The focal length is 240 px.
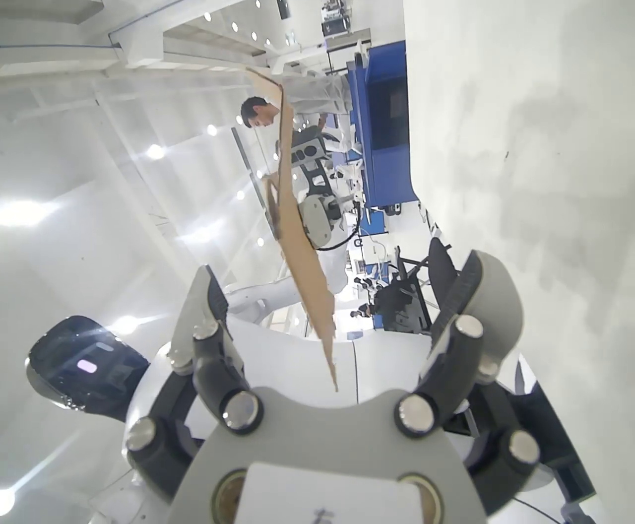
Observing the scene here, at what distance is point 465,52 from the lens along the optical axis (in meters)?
0.31

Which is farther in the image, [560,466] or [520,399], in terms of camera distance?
[520,399]

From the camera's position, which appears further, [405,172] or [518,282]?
[405,172]

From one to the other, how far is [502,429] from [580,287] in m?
0.20

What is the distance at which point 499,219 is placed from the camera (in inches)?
11.67

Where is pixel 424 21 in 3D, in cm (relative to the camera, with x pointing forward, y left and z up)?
(42.9, -18.0, 42.8)

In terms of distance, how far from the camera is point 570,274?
0.20 m

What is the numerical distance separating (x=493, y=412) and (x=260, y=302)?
2.218ft

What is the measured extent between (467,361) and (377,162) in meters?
1.15

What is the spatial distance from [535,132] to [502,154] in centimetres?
5.6

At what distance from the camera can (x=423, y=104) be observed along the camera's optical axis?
1.698 ft

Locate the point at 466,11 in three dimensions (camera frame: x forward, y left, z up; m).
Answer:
(0.290, -0.177, 0.306)

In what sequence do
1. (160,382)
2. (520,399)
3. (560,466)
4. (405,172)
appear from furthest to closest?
(405,172) > (520,399) > (560,466) > (160,382)

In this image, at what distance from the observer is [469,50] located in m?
0.30

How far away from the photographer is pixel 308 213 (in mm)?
332

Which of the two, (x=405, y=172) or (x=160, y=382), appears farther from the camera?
(x=405, y=172)

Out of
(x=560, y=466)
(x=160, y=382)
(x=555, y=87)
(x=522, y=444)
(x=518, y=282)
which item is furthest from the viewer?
(x=560, y=466)

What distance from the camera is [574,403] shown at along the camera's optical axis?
0.658ft

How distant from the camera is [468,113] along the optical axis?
334mm

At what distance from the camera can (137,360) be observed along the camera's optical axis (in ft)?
1.71

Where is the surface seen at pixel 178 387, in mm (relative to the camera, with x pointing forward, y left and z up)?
(76, 51, -47)

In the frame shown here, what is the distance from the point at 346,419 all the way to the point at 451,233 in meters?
0.48

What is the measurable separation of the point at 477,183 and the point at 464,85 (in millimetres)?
140
